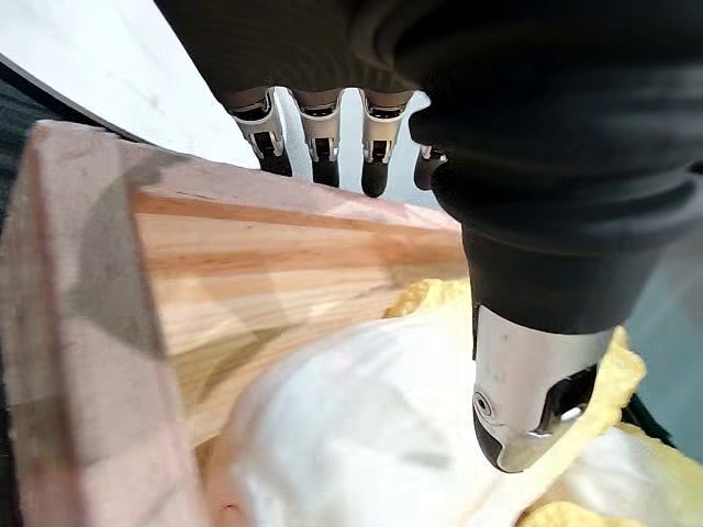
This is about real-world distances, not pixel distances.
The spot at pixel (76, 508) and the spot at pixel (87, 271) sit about 45 millimetres from each other.
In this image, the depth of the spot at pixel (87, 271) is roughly 69 millimetres.
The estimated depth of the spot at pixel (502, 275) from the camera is 62 millimetres.
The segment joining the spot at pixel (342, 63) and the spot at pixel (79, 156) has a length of 65 millimetres.
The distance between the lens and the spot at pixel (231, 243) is 124 millimetres.
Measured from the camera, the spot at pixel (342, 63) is 83 millimetres away.
